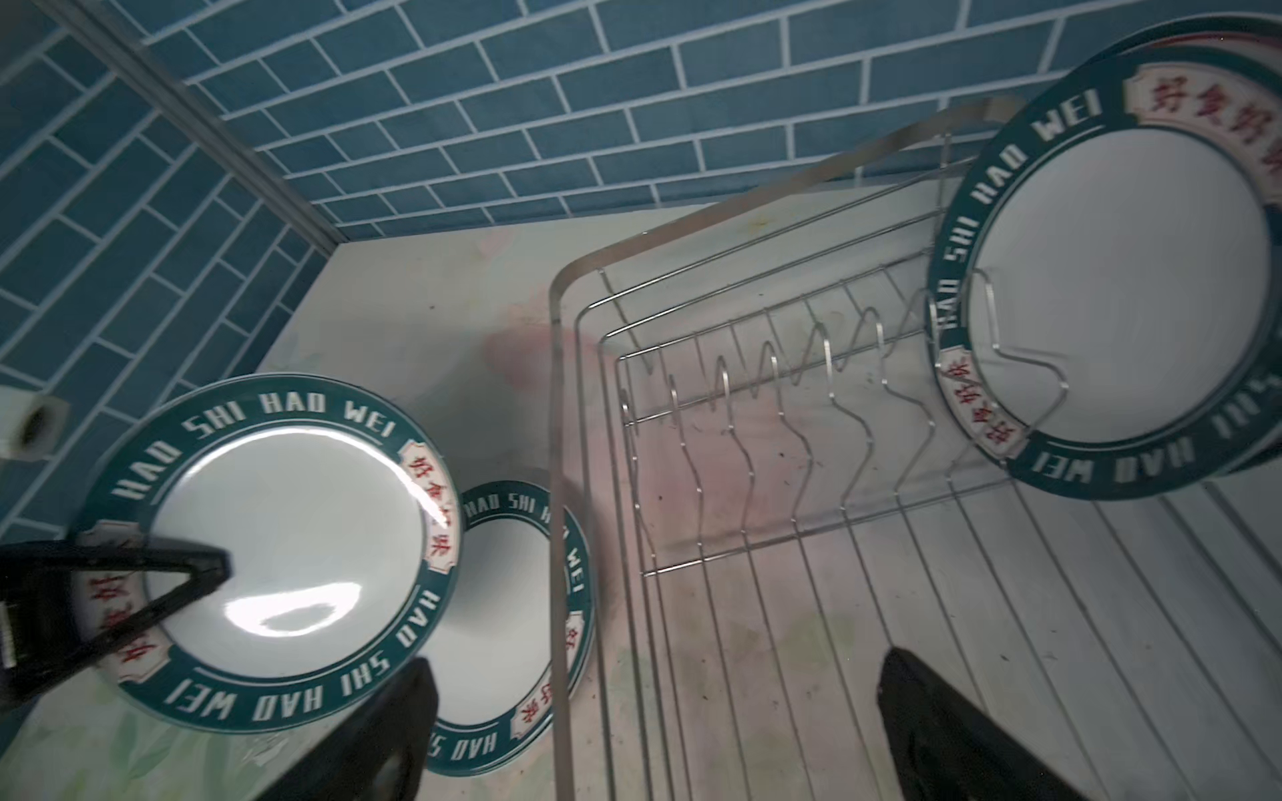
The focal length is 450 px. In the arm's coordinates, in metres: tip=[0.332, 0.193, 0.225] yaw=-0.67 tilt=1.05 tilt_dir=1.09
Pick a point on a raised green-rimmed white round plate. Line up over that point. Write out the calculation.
Raised green-rimmed white round plate: pixel (291, 528)
Going straight down, the gripper lands at: (761, 702)
Offset right in the picture ≈ -0.218 m
Offset up in the picture ≈ 0.074 m
Picture right, in the arm's axes = (cos(yaw), sin(yaw)) = (cos(-0.67), sin(-0.67)) = (0.784, -0.621)
Picture up, in the arm's axes = (-sin(yaw), cos(yaw)) = (0.621, 0.784)
Move = offset right × picture right + offset up × picture up = -0.218 × (0.784, -0.621) + 0.074 × (0.621, 0.784) = (-0.125, 0.193) m
Target = tip + move = (0.332, 0.193) + (-0.125, 0.193) = (0.207, 0.386) m
Length of the move = √((-0.125)² + 0.193²) = 0.230 m
Lined up before moving (within 0.02 m)? 0.230 ≥ 0.02, so no
